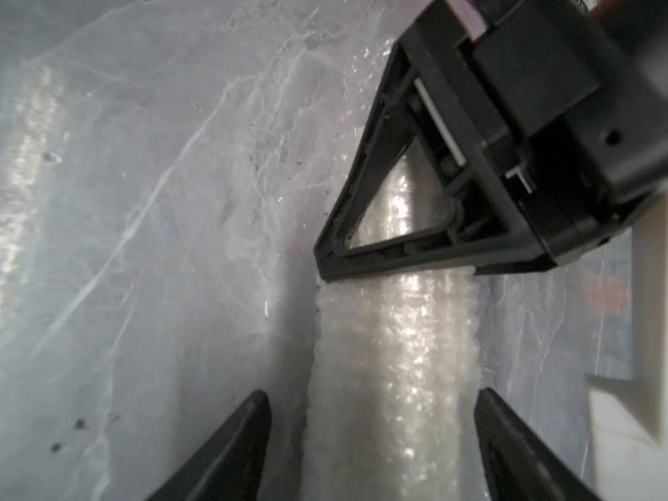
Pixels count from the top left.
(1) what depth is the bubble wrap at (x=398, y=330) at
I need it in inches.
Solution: around 3.9 inches
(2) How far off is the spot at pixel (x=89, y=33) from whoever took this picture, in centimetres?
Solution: around 11.3 centimetres
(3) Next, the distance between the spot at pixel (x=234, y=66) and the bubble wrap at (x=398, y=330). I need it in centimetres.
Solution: around 13.4 centimetres
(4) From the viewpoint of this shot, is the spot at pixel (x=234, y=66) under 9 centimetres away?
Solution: no
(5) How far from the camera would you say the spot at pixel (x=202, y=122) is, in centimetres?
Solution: around 12.8 centimetres
